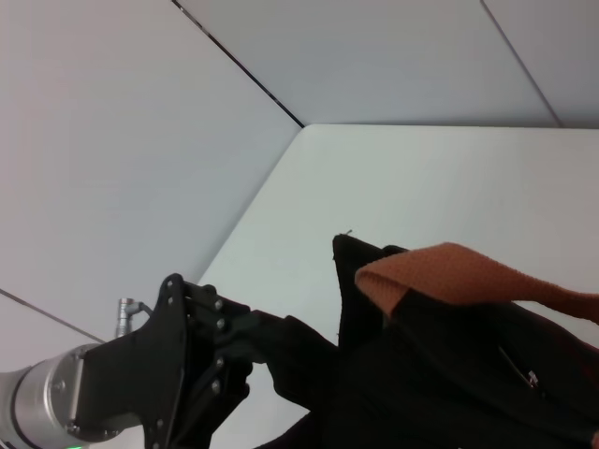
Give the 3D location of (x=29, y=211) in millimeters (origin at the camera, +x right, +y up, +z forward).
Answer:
(-323, 16, 668)

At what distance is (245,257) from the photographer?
745 mm

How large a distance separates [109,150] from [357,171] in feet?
1.010

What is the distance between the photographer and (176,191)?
0.765 metres

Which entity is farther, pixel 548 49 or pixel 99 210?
pixel 99 210

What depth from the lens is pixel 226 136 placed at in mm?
792

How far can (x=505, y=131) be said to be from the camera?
0.550 m

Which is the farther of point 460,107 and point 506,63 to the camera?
point 460,107

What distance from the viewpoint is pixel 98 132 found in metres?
0.696

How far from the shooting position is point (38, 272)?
2.246ft

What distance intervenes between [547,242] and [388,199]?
19.8 cm

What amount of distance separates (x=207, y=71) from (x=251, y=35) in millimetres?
102

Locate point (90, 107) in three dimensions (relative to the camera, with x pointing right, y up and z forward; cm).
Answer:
(-25.9, 14.3, 68.6)

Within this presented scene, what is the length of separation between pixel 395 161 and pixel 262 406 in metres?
0.302

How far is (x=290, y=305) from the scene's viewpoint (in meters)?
0.624

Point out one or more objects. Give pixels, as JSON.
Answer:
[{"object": "bag", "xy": [351, 271]}]

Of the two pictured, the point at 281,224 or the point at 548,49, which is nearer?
the point at 548,49

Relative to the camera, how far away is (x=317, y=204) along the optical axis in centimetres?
70.4
